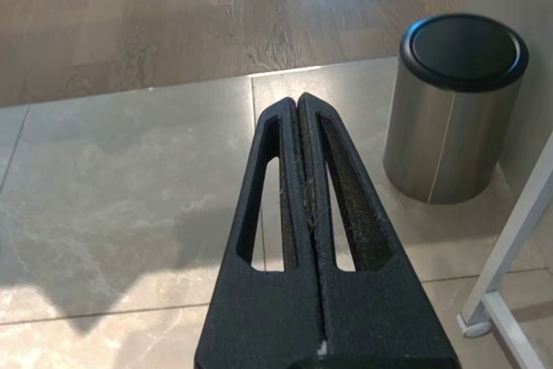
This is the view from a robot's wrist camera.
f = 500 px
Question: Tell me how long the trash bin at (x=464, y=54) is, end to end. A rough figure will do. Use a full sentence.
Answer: In real life, the trash bin at (x=464, y=54) is about 36 cm long.

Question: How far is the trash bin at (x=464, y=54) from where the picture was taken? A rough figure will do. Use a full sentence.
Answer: In this image, the depth of the trash bin at (x=464, y=54) is roughly 83 cm.

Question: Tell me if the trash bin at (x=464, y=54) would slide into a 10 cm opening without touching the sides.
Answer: no

